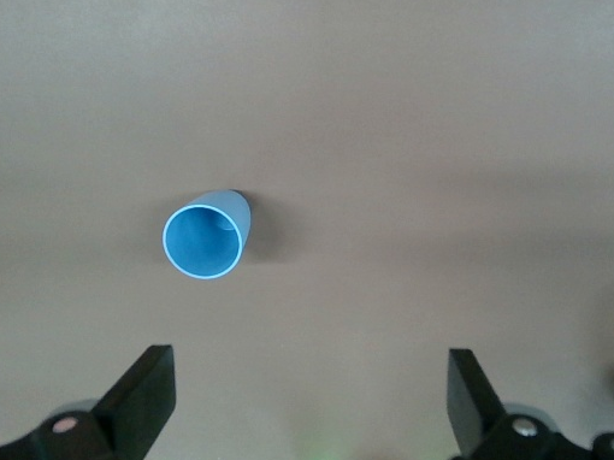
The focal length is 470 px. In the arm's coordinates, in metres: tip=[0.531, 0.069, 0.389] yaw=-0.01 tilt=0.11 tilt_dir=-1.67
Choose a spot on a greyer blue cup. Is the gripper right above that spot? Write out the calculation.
Greyer blue cup: pixel (205, 235)
Going straight down, the gripper lands at: (336, 164)
Gap right in the image ≈ -0.152 m
Gap up in the image ≈ -0.076 m
Image right, in the arm's axes = (cos(yaw), sin(yaw)) = (cos(-0.01), sin(-0.01)) = (1.000, -0.010)
Image up, in the arm's axes = (-sin(yaw), cos(yaw)) = (0.010, 1.000)
Move = gap right × image right + gap up × image up = -0.152 × (1.000, -0.010) + (-0.076) × (0.010, 1.000) = (-0.153, -0.074) m
Goal = tip + move = (0.531, 0.069) + (-0.153, -0.074) = (0.378, -0.005) m
Distance to move = √((-0.153)² + (-0.074)²) = 0.170 m
Lined up (within 0.02 m)? 0.170 ≥ 0.02, so no
